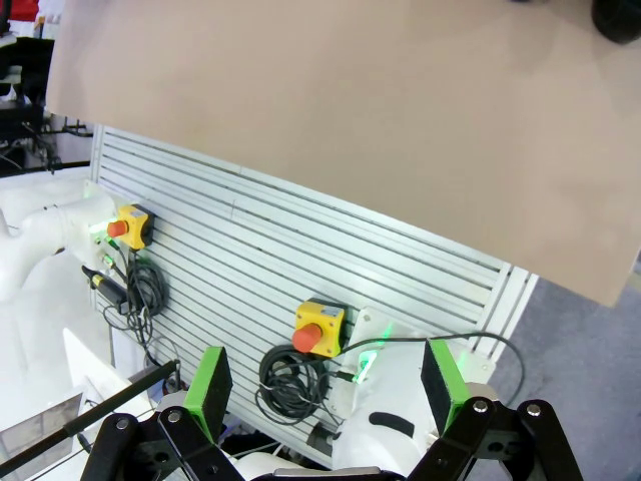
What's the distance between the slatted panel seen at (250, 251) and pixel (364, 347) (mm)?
272 mm
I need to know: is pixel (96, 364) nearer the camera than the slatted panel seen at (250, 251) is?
no
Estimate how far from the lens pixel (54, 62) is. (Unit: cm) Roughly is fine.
64 cm
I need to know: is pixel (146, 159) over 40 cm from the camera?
yes
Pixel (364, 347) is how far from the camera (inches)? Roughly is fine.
23 in
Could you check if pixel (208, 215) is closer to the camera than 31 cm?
no
